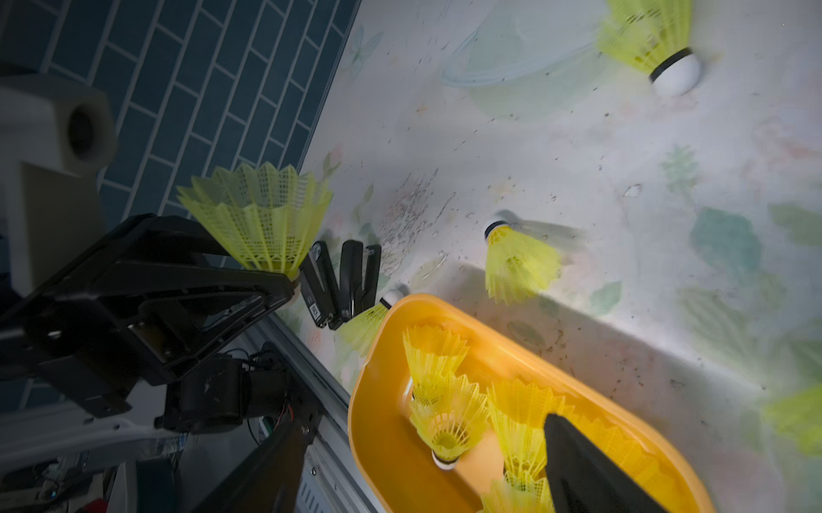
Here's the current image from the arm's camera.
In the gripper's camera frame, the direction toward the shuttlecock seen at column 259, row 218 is up.
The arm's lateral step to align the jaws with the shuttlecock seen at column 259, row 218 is 7 cm to the left.
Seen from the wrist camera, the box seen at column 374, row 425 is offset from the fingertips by 4 cm to the left.
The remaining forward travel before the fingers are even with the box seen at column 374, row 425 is 13 cm.
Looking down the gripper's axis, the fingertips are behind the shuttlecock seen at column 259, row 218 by 7 cm.
